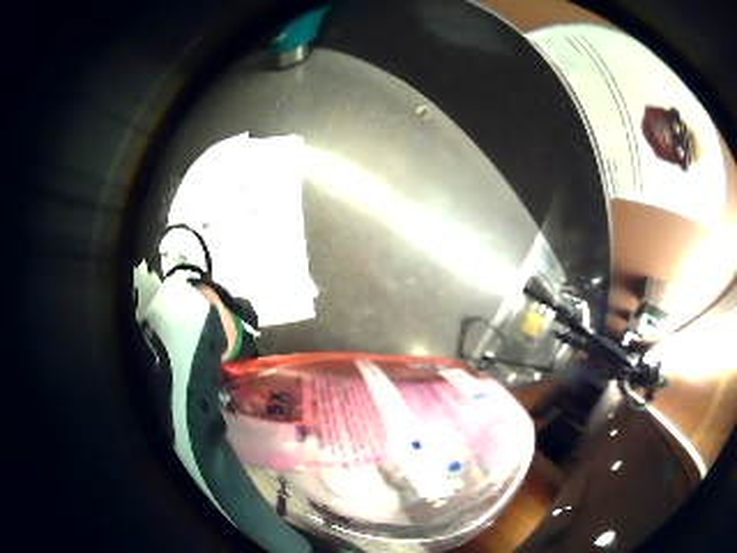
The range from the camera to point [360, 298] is 278 mm.
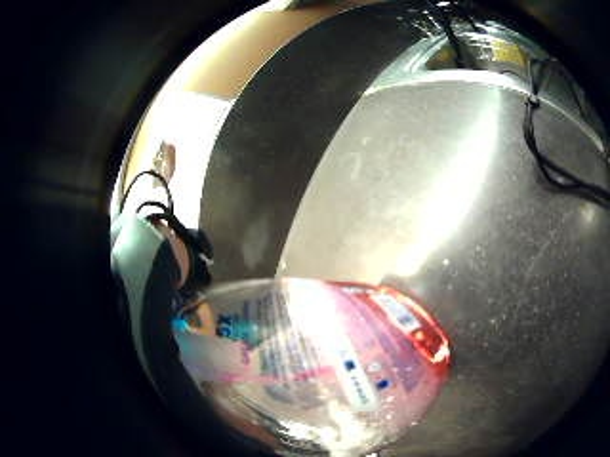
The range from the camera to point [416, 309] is 95 mm.
